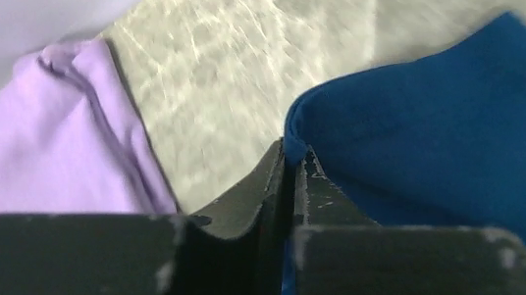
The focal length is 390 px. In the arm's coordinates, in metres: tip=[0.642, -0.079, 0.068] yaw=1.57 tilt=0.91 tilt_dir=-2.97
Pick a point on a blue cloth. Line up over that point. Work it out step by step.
Blue cloth: at (484, 132)
Where the gripper would land: (318, 142)
Gap right in the image ≈ 0.077 m
Gap up in the image ≈ 0.006 m
Image right, in the arm's axes = (cos(yaw), sin(yaw)) = (cos(1.57), sin(1.57)) = (0.001, 1.000)
Image up, in the arm's axes = (-sin(yaw), cos(yaw)) = (-1.000, 0.001)
Move = gap right * image right + gap up * image up = 0.077 * (0.001, 1.000) + 0.006 * (-1.000, 0.001) = (-0.006, 0.077) m
Goal = tip + move = (0.642, -0.079) + (-0.006, 0.077) = (0.636, -0.002) m
Length of the move = sqrt((-0.006)^2 + 0.077^2) = 0.077 m
Lined up already (within 0.02 m)? 0.077 >= 0.02, so no
